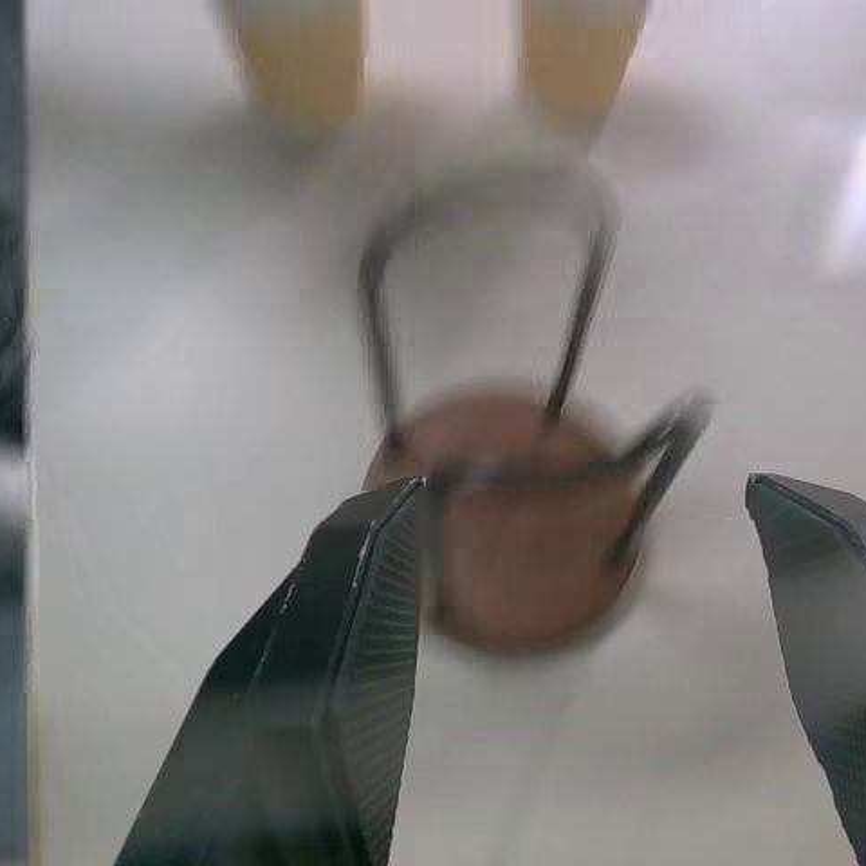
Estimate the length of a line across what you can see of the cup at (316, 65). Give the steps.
Real span ≈ 5.5 cm
Edge pixels: (242, 65), (363, 65)
Apparent span = 363 − 242 = 121 px
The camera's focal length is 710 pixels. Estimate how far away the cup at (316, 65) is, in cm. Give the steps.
Distance = focal length × real span ÷ apparent span = 710 × 5.5 ÷ 121 = 32.3 cm
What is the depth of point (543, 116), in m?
0.37
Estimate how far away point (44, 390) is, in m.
0.28
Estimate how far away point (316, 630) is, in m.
0.07
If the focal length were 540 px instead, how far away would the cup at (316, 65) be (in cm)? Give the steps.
Distance = focal length × real span ÷ apparent span = 540 × 5.5 ÷ 121 = 24.5 cm
